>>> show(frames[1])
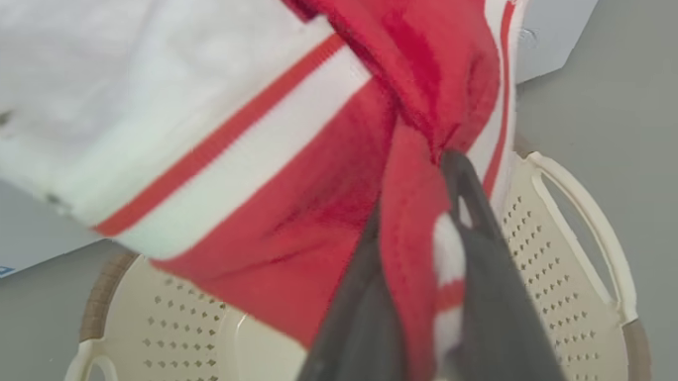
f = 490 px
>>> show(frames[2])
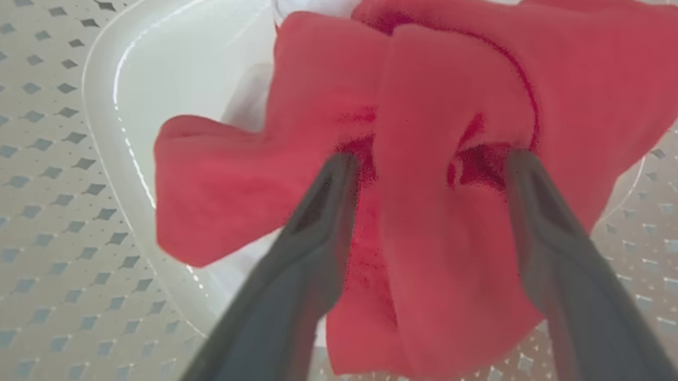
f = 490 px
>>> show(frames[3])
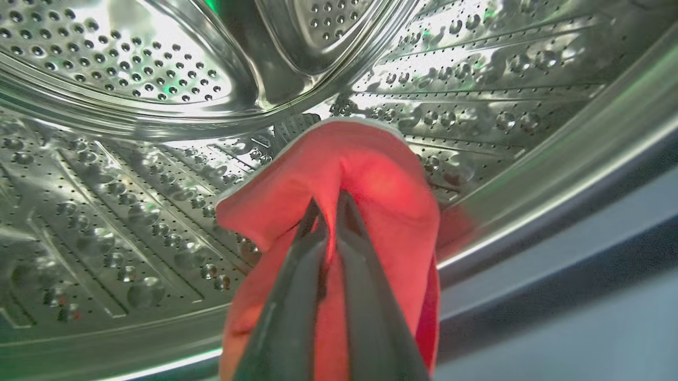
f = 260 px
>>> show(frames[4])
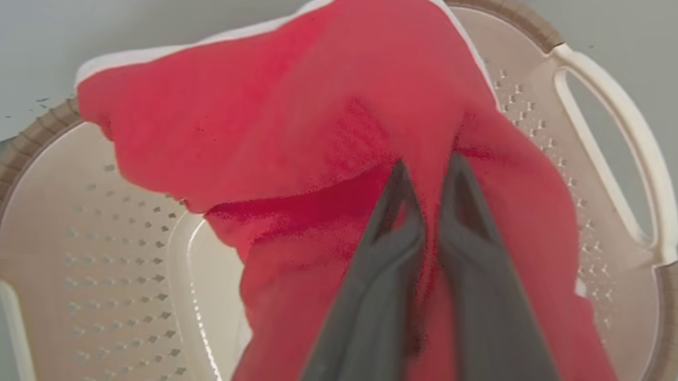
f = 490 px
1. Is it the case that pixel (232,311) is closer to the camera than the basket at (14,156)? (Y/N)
N
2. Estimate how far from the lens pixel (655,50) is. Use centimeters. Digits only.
37
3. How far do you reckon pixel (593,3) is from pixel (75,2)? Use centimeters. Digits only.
38
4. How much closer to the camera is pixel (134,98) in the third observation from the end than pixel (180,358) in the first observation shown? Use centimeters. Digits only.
14
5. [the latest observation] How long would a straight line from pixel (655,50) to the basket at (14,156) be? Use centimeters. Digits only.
45
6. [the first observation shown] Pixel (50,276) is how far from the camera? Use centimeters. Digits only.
50
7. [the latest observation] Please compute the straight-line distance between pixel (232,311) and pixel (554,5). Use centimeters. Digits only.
36
